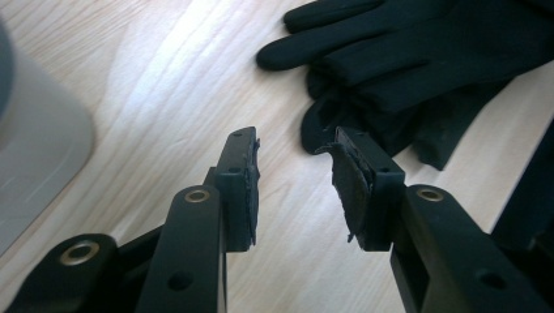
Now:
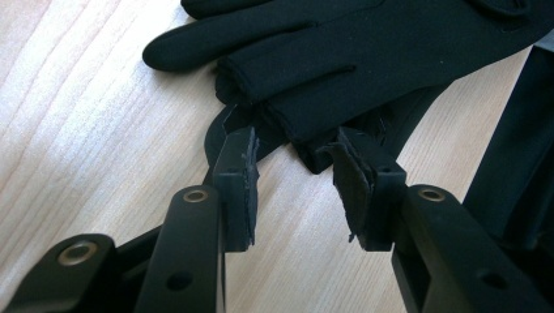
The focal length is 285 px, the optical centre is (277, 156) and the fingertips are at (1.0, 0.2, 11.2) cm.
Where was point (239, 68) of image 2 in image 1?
[337, 62]
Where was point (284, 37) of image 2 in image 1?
[368, 41]
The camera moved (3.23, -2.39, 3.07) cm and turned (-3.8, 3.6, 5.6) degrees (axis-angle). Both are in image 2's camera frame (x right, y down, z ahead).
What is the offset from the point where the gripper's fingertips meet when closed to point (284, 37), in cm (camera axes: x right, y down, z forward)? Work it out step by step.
Same point in image 1: (368, 41)
Lens distortion: small
Corrected for the turn = (368, 41) rotated by (3.8, -3.6, -5.6) degrees = (338, 13)
Parallax in x = 338 - 284 = 54 px
Pixels from centre = 338 - 277 = 61 px
Depth = (focal length * move right - pixels from centre * move ahead) / parallax = (285 * 3.23 - 61 * 3.07) / 54 = (920.55 - 187.27) / 54 = 733.28 / 54 = 13.6 cm
Right of the camera = (x - centre x) * depth / focal length = (284 - 277) * 13.6 / 285 = 0.3 cm
Down from the camera = (y - centre y) * depth / focal length = (37 - 156) * 13.6 / 285 = -5.7 cm
From the fingertips = (right, down, depth) - fingertips = (0.3, -5.7, 13.6) - (1.0, 0.2, 11.2) = (-0.7, -5.9, 2.4) cm
Is that point where the fingertips would close? no
